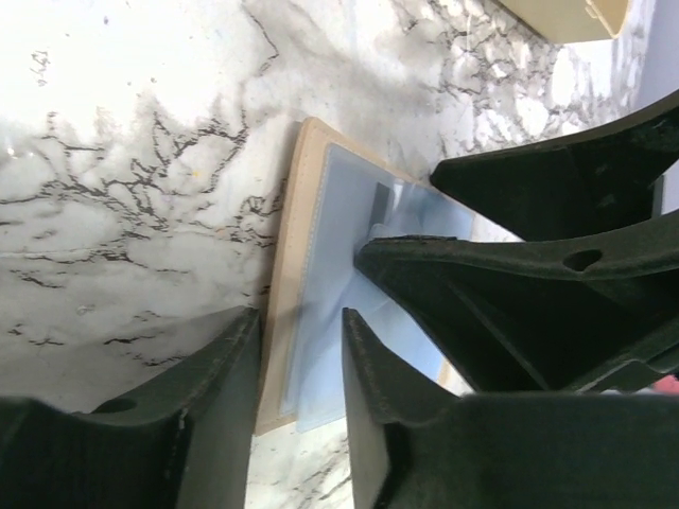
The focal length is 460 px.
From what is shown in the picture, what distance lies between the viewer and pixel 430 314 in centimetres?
17.0

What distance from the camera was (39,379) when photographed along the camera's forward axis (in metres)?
0.102

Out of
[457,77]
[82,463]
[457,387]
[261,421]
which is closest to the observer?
[82,463]

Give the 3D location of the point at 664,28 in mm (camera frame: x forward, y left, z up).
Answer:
(680, -470, 328)

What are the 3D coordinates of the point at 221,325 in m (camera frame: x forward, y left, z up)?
(0.142, 0.037, -0.022)

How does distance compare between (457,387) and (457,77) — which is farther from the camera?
(457,387)

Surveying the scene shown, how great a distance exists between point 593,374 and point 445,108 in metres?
0.149

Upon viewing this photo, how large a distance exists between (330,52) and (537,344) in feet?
0.391

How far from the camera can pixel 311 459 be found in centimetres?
19.3

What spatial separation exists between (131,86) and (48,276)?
0.049 meters

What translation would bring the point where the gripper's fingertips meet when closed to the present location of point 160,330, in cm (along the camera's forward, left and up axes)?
(-2.3, 3.7, -0.1)

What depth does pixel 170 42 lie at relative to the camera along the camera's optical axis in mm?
114

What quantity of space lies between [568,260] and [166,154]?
110 mm

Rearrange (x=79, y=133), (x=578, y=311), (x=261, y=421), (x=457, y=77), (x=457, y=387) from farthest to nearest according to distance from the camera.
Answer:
1. (x=457, y=387)
2. (x=457, y=77)
3. (x=261, y=421)
4. (x=578, y=311)
5. (x=79, y=133)

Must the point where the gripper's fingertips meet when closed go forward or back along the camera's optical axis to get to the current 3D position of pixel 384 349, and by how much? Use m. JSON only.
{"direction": "back", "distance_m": 0.042}

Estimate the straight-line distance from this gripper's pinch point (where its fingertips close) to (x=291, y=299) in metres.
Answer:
0.014

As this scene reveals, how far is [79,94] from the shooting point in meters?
0.100

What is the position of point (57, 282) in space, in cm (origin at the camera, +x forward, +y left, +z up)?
(10.2, 6.5, -0.6)

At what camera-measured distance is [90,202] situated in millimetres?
105

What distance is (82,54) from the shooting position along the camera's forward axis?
99 mm

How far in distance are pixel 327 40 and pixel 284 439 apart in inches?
5.81

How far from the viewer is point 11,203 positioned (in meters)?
0.093

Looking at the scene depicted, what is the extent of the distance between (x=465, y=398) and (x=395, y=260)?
0.429 ft

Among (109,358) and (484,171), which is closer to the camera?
(109,358)

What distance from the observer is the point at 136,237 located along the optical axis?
116mm

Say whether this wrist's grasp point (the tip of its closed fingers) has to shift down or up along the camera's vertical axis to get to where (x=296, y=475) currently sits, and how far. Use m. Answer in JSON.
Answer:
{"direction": "down", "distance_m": 0.070}
